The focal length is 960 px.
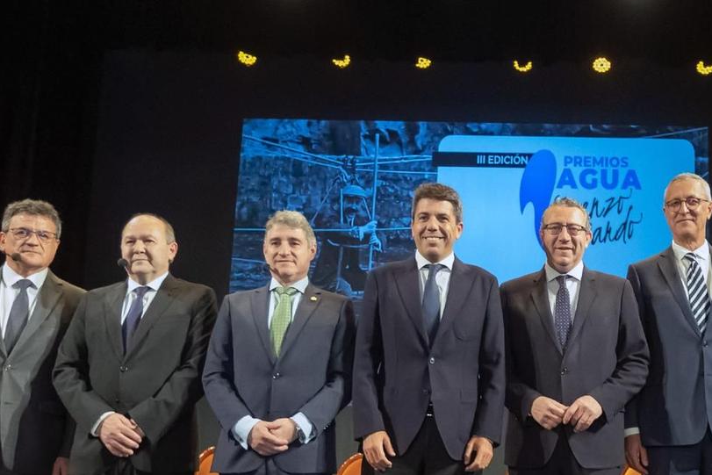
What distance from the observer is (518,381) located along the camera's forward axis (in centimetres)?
326

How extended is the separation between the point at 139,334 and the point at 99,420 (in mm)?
310

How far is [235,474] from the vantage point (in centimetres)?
315

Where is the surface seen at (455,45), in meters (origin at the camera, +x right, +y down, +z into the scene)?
(0.85, -1.58, 8.04)

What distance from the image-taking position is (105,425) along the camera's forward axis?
3.24m

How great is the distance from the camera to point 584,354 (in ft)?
10.4

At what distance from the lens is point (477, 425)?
3122 millimetres

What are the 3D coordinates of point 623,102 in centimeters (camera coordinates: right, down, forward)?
(228, -115, 801)

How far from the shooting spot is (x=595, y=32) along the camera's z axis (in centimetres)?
757

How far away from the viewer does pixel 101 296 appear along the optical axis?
3.52m

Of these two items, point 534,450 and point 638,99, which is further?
point 638,99

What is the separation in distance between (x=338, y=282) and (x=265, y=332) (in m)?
4.65

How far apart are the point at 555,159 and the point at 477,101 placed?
887 mm

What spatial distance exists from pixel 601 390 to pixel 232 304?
4.17ft

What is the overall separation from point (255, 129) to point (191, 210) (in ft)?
2.83

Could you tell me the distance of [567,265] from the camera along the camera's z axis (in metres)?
3.28

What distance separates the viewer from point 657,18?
745 centimetres

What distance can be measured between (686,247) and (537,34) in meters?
4.62

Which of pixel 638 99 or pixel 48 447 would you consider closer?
pixel 48 447

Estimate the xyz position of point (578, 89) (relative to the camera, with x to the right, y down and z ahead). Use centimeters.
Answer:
(191, -126, 811)
